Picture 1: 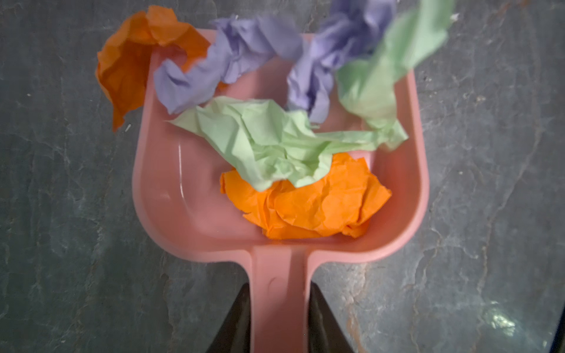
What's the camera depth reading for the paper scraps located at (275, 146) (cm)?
Roughly 9.4 centimetres
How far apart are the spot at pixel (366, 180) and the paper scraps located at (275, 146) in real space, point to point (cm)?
Roughly 5.1 centimetres
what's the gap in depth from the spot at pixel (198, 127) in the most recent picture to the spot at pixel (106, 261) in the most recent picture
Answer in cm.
Roughly 3.0 centimetres
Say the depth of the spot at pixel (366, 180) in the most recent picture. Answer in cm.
Roughly 10.4 centimetres
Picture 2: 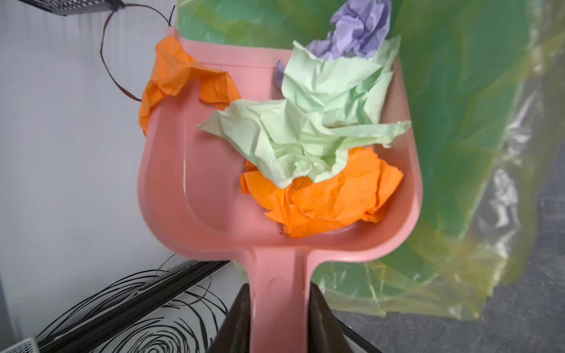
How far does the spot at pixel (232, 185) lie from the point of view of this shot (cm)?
Roughly 12.5 centimetres
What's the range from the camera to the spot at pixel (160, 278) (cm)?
Roughly 45.7 centimetres
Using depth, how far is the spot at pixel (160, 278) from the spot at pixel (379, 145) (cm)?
Roughly 53.3 centimetres
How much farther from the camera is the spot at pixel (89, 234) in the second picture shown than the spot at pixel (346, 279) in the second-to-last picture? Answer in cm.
18.8 centimetres
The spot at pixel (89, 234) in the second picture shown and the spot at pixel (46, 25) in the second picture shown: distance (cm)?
Roughly 26.1 centimetres
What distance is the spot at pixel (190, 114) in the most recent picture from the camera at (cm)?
Roughly 13.1 centimetres
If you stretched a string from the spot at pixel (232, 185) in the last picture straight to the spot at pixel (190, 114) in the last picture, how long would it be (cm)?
Roughly 5.3 centimetres
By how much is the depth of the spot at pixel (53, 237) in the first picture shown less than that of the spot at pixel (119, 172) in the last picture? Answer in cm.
18.4 centimetres
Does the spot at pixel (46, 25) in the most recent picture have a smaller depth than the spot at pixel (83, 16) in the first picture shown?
No
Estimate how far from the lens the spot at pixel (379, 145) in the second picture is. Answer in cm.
Roughly 11.8 centimetres
